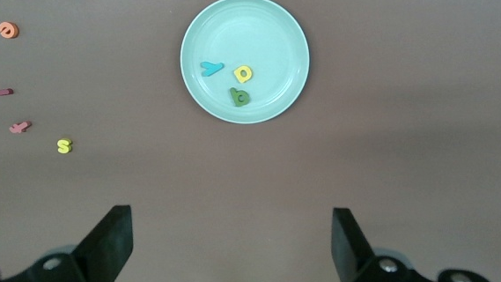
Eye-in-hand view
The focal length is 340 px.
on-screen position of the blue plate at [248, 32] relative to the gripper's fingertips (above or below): above
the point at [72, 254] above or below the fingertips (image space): below
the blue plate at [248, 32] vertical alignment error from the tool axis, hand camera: 0.11 m up
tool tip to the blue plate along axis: 0.39 m
